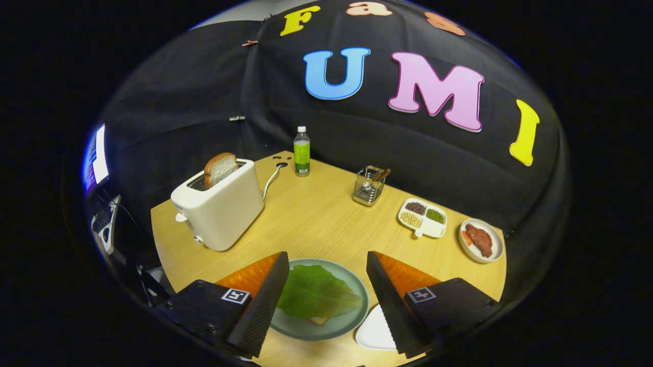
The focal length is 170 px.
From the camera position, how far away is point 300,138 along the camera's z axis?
0.575 metres

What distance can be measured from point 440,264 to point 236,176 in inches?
20.73

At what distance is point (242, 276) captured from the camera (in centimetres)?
9.3

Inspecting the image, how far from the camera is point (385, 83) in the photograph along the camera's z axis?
0.461 m

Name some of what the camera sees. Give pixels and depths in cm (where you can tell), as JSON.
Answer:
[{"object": "leafy greens", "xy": [315, 294], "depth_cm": 23.0}, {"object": "grey plate", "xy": [351, 316]}, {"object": "toaster", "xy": [219, 209], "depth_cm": 28.2}]

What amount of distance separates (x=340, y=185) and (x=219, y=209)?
42.0 centimetres

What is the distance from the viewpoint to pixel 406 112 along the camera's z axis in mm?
484

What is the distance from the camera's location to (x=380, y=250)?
356 millimetres

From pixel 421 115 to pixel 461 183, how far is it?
316 millimetres

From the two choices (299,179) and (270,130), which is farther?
(270,130)

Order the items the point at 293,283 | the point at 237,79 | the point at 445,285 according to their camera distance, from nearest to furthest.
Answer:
the point at 445,285 → the point at 293,283 → the point at 237,79

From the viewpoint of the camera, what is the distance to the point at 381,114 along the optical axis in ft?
1.766

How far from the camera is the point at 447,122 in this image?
0.415 metres

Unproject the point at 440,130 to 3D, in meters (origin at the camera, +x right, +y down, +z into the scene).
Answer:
(0.371, -0.233, 0.447)

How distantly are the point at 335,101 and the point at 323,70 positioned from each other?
0.189 meters

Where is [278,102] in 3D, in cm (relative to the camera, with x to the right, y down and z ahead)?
(-29.0, -55.5, 76.5)

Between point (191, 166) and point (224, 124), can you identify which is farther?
point (224, 124)

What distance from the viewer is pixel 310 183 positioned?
608mm
